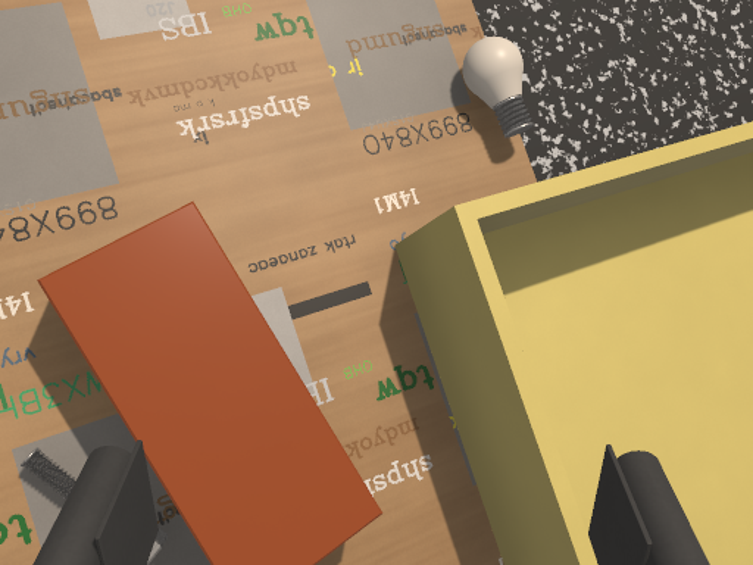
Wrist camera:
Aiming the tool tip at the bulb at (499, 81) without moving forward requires 52 mm right and 27 mm up.
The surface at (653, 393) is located 230 mm from the end effector's fingertips.
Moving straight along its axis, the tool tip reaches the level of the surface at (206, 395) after 88 mm.
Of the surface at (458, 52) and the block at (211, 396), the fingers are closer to the block at (211, 396).
